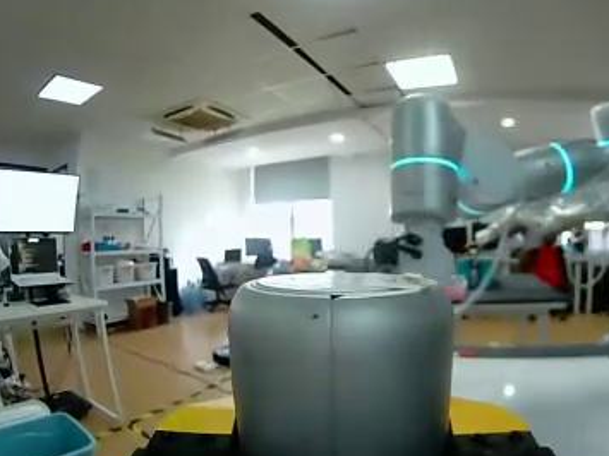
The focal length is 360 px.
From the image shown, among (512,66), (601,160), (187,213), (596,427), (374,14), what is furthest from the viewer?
(187,213)

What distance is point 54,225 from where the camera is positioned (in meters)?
1.818

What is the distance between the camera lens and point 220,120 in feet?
14.297

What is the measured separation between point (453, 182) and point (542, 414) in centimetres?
37.0

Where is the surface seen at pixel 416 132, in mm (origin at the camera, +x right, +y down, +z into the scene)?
(152, -134, 477)

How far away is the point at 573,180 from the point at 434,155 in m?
0.287

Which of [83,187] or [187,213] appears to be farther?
[187,213]

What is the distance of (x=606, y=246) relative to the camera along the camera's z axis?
3.115m

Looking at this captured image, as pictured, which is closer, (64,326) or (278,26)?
(278,26)

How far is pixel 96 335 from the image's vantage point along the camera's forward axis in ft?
11.906

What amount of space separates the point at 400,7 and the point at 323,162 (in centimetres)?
328.1

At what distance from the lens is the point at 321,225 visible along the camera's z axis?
531.8 cm

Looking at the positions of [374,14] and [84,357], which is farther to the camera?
[84,357]

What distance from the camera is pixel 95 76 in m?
2.810

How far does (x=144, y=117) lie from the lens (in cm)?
399.5

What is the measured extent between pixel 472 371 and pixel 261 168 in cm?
539.6

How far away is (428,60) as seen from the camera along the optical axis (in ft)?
9.393

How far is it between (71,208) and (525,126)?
15.815 feet

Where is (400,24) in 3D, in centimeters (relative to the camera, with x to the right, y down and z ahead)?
(67.4, -154.4, 236.2)

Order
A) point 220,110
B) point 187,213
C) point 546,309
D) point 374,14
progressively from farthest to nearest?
point 187,213
point 220,110
point 374,14
point 546,309

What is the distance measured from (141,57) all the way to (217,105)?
1.326 m

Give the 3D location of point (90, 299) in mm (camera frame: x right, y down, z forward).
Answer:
(-1244, 386, 1801)

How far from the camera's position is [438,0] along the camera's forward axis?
2009 mm
